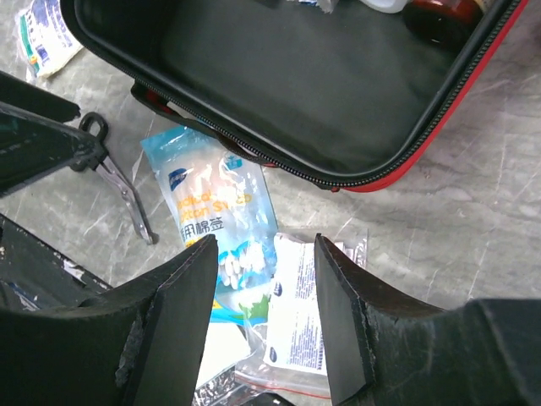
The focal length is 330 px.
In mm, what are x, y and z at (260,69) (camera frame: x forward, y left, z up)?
(256, 12, 101)

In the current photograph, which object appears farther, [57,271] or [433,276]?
[57,271]

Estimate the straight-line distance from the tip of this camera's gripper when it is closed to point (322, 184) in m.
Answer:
0.040

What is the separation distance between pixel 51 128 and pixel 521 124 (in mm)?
291

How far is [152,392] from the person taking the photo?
2.99 inches

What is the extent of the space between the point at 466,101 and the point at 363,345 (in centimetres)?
20.5

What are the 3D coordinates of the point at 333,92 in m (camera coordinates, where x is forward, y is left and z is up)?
(0.235, -0.040, 0.077)

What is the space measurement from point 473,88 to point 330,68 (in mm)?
94

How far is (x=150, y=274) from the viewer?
9.7 cm

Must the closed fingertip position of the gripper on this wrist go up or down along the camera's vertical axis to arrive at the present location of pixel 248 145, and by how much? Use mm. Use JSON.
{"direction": "up", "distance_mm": 48}

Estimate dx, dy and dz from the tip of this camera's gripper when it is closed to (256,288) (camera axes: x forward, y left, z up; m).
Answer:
(0.096, 0.010, -0.046)

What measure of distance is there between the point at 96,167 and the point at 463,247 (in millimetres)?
320

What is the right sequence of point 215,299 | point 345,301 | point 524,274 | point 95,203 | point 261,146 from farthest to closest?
point 95,203
point 215,299
point 524,274
point 261,146
point 345,301

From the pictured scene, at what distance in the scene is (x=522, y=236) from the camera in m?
0.200

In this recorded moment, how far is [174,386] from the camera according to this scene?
8.8cm

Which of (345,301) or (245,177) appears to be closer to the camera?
(345,301)

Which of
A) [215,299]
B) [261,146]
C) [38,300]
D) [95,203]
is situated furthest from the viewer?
[38,300]

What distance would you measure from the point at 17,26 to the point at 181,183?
0.984 ft

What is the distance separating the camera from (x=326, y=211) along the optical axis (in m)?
0.243

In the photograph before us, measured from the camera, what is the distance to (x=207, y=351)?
0.271 metres

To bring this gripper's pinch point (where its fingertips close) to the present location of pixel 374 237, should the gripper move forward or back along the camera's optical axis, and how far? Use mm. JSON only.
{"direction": "forward", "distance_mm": 82}

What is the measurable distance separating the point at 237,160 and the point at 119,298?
7.64 inches

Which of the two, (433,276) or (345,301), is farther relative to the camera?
(433,276)

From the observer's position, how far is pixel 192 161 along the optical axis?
0.272 metres

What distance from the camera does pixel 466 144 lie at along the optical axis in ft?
0.696

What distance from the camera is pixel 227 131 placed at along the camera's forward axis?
177 mm

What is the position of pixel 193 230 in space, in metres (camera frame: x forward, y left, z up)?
(0.255, 0.064, -0.022)
